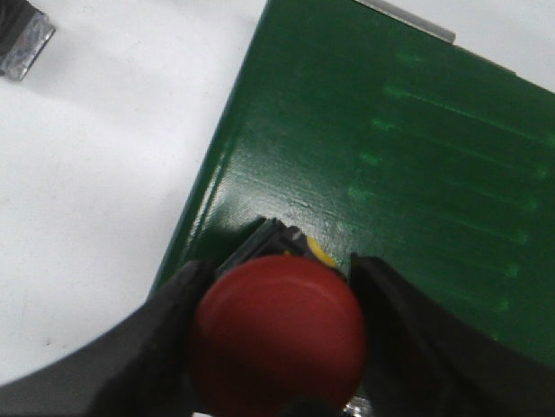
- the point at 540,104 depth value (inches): 7.5
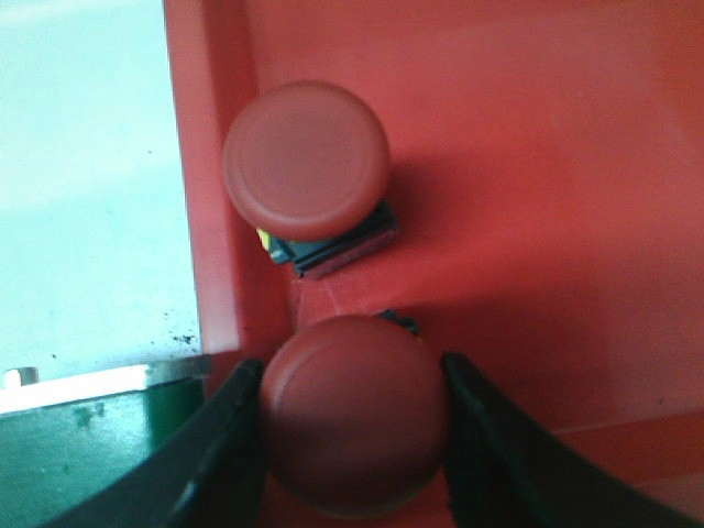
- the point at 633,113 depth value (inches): 7.8
